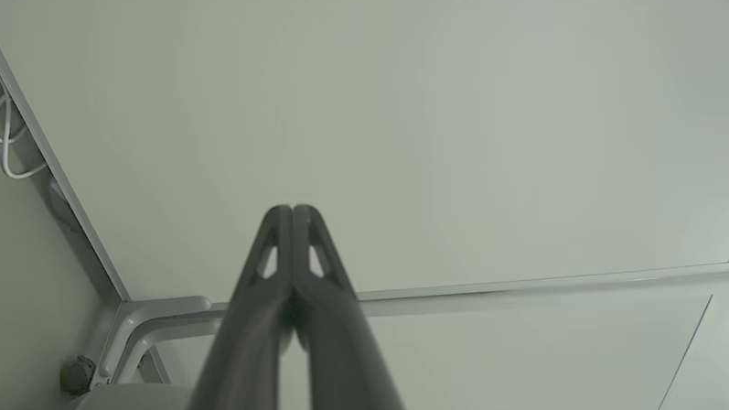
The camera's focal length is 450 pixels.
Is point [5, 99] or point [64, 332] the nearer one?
Point [5, 99]
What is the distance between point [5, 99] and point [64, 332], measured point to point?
0.435 m
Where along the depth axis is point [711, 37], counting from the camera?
0.650 m
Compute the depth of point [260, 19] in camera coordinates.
0.576 m
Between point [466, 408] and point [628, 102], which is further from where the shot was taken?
Point [466, 408]
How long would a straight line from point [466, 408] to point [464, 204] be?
0.604 m
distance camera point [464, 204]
0.798 m
